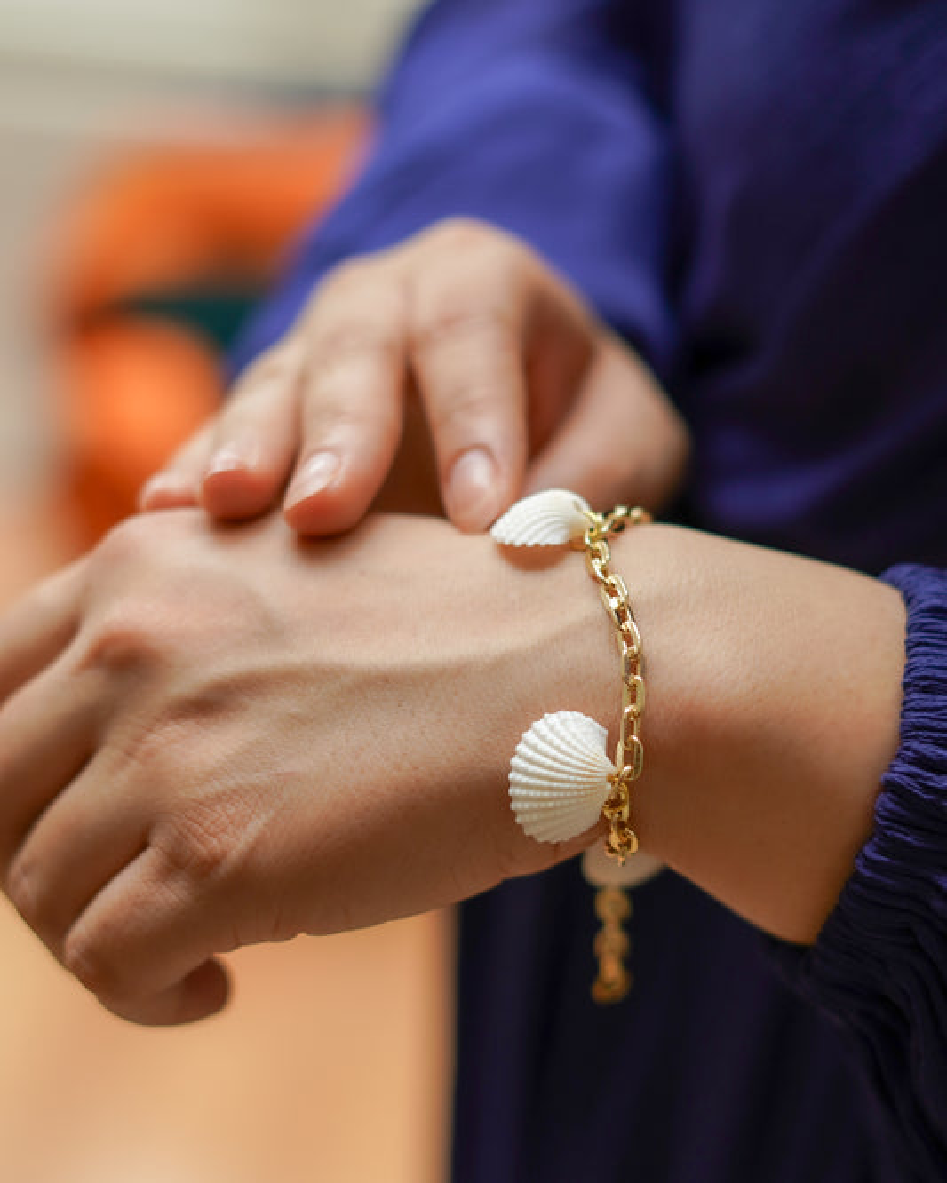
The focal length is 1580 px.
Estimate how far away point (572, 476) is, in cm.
31.2
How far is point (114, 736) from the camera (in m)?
0.27
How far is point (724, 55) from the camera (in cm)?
33.8
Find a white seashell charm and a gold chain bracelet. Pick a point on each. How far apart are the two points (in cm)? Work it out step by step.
White seashell charm: pixel (560, 777), depth ≈ 25.2 cm
Gold chain bracelet: pixel (576, 739), depth ≈ 25.5 cm
Difference across the image ≈ 0.6 cm
Depth difference = 25.5 − 25.2 = 0.3 cm
Distance = √(difference across the image² + depth difference²) = √(0.6² + 0.3²) = 0.7 cm
